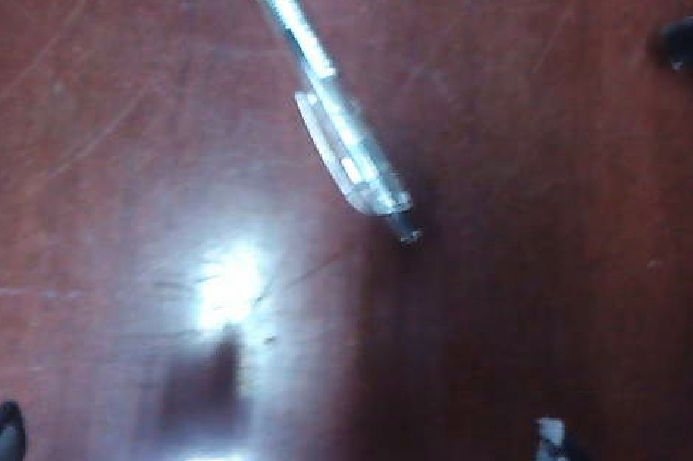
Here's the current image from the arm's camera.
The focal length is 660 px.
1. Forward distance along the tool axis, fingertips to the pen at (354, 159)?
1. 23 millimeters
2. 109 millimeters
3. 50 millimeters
2
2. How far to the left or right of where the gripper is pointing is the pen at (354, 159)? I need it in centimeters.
Right 1.2 centimeters
